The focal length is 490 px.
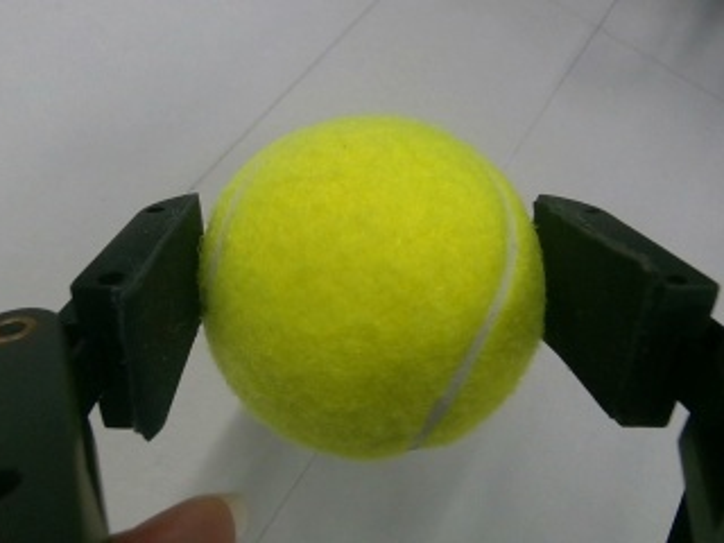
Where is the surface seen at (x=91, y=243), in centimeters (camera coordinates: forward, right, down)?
(16.6, -9.5, -1.0)

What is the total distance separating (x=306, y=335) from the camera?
85mm

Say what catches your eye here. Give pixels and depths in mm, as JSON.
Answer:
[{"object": "yellow tennis ball", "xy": [372, 286], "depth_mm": 83}]

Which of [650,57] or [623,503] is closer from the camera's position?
[623,503]

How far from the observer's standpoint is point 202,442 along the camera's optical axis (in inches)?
5.92

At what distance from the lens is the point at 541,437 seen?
0.172 m

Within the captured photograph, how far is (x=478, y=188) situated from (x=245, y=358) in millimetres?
54

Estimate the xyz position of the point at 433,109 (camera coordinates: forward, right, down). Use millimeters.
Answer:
(216, 31, -71)

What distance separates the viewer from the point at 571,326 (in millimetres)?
99

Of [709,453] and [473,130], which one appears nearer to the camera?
[709,453]

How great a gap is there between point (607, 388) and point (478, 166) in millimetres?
47

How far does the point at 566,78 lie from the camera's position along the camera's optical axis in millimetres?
237

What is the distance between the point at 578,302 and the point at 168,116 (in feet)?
0.543

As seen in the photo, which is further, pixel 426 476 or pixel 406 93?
pixel 406 93

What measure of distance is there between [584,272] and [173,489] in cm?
12.8

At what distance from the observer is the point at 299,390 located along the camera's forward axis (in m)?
0.088

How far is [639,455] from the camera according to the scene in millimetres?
176

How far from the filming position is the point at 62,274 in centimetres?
16.0
